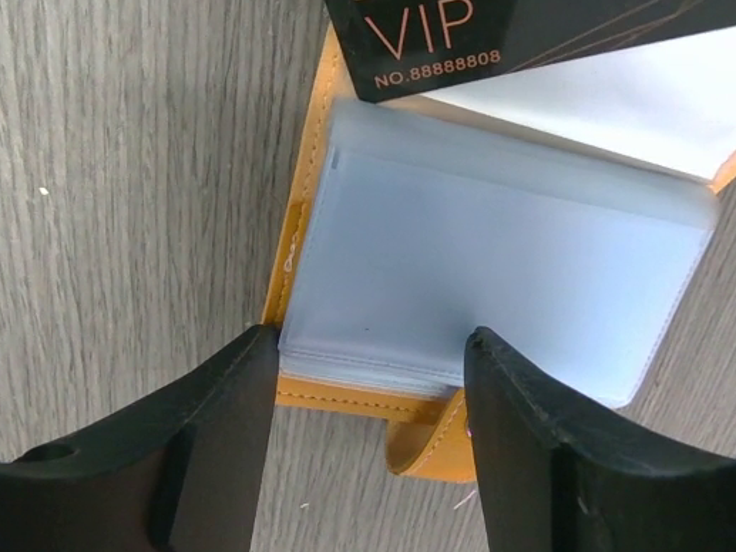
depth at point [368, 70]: 11.3 cm
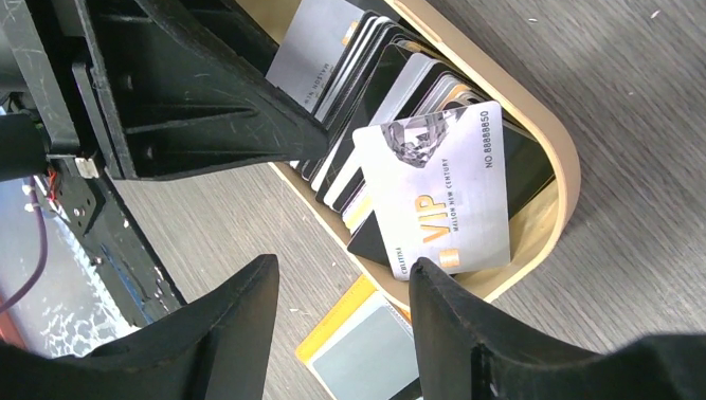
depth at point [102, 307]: 49.4 cm
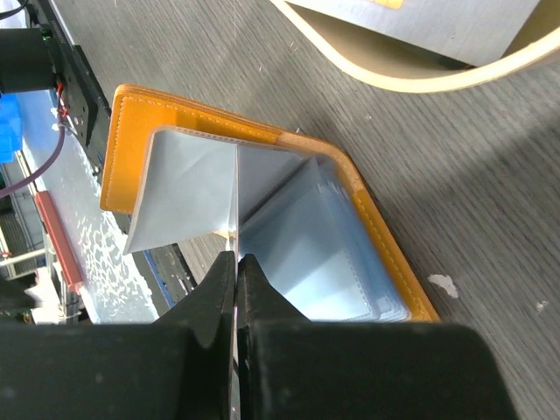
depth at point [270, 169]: 14.5 cm
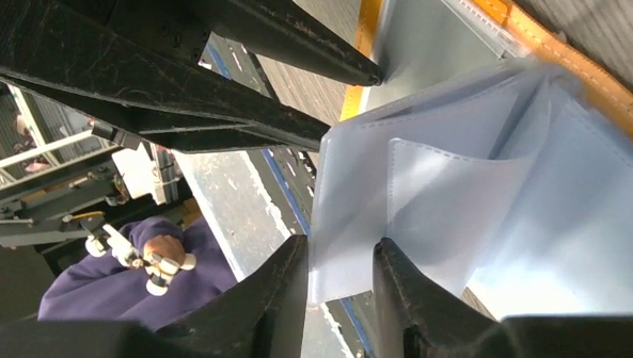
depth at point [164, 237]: 105.7 cm
